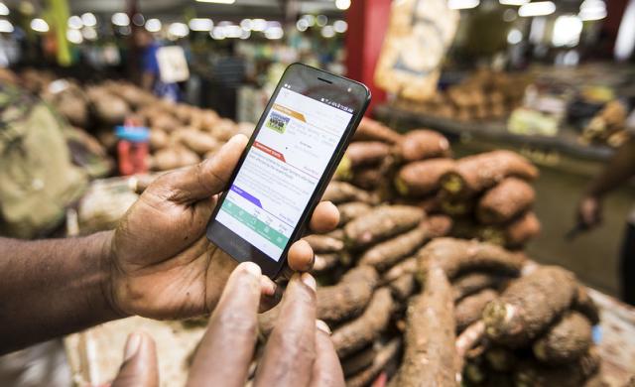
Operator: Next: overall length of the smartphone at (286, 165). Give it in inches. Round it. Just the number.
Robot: 6
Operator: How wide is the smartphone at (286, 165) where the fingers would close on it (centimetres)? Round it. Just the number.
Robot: 6
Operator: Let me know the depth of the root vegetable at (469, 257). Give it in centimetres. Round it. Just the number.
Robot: 45
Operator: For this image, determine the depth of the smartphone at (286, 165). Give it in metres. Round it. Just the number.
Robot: 0.31
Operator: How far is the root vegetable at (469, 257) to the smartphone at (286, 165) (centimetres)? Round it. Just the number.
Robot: 25
